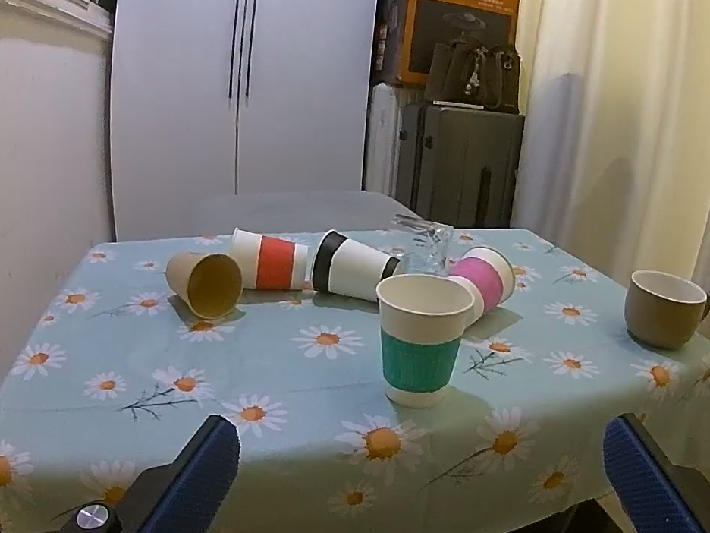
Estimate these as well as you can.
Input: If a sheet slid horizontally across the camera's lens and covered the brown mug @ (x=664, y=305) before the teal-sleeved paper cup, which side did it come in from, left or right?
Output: right
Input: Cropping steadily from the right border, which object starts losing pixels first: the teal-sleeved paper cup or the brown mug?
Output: the brown mug
